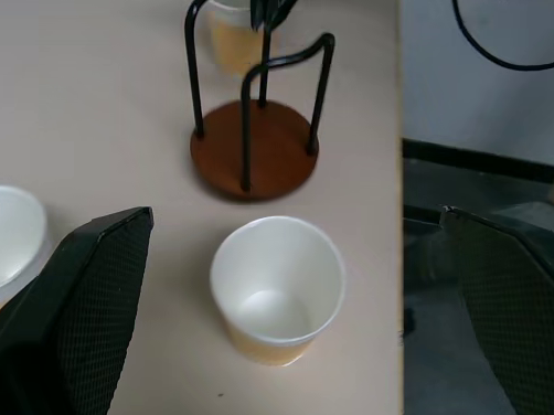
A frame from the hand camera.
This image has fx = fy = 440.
- From the camera's viewpoint, is point [113, 300] closer in than point [364, 205]?
= Yes.
- What distance separates point [176, 159] from the camera? (in centimetres) Just the number.
= 37.3
- What depth does the camera see point [211, 59] at? (in centimetres) Just the number.
= 44.0
